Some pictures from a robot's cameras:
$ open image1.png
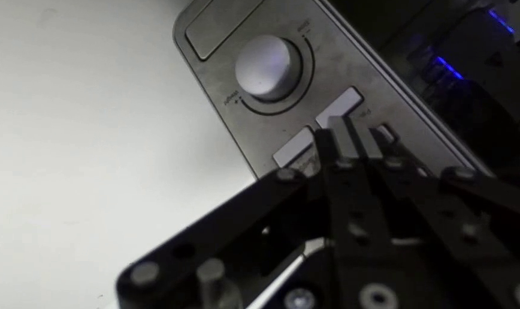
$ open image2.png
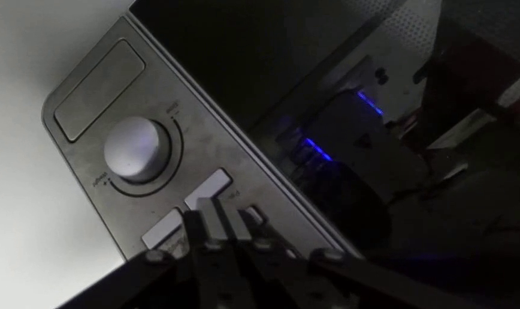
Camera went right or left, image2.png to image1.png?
Left
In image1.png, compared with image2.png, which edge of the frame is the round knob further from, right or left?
Left
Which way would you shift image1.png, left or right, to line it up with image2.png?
Left
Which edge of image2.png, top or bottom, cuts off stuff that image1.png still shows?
Bottom
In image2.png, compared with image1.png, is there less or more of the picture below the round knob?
Less
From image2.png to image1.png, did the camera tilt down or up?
Down
